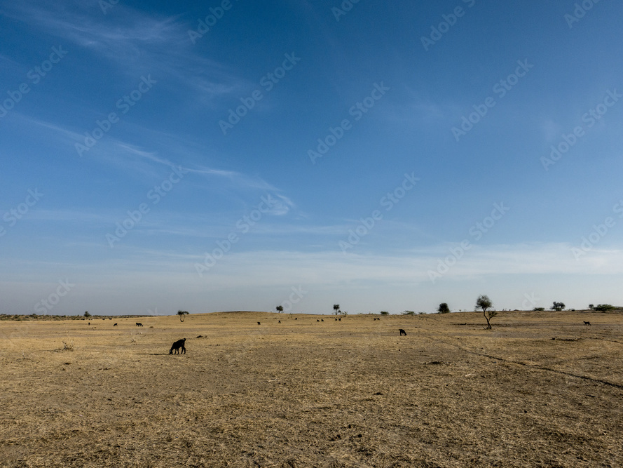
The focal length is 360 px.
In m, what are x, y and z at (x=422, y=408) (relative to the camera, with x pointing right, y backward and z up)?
(3.24, -10.76, -5.15)

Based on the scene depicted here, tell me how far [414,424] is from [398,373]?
7.42 m

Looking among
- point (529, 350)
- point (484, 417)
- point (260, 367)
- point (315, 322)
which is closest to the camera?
point (484, 417)

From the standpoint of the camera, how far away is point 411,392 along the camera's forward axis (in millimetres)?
12749

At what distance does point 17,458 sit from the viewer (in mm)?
7258

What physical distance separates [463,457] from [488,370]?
433 inches

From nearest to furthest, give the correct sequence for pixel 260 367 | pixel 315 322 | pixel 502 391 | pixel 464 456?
pixel 464 456 → pixel 502 391 → pixel 260 367 → pixel 315 322

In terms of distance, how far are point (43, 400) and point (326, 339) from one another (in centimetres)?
2460

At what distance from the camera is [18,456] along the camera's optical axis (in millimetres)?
7362

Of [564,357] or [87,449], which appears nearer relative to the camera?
[87,449]

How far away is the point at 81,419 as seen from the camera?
9.82 metres

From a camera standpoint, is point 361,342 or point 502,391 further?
point 361,342

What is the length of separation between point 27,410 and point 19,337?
31703 mm

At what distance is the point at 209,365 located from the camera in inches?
760

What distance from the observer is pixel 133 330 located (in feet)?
157

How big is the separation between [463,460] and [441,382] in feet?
25.4

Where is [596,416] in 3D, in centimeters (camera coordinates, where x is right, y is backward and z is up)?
(764, -997, -493)

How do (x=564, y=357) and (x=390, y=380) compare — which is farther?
(x=564, y=357)

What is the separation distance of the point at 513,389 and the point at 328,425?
25.5 feet

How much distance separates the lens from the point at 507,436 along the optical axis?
842 cm

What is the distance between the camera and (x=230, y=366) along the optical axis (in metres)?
18.8

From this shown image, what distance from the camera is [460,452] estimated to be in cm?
755

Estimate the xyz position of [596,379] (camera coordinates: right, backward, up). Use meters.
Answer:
(11.26, -14.75, -5.81)
